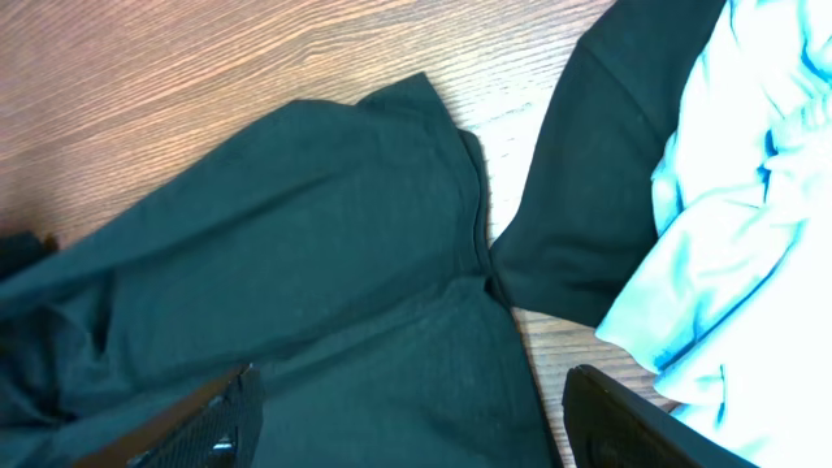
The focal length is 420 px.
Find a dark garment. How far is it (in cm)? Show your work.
Position in the image: (573, 246)
Opposite edges: (543, 123), (654, 167)
Size in pixels = √((654 − 543)² + (167 − 123)²) = 119 px
Real size ≈ 7.1 cm
Distance from the camera = focal length × real size / size in pixels = 420 × 7.1 / 119 = 25.1 cm
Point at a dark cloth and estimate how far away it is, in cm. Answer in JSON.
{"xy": [295, 264], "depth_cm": 32.6}
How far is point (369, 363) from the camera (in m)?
0.306
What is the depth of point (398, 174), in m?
0.301
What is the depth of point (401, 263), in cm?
30.0
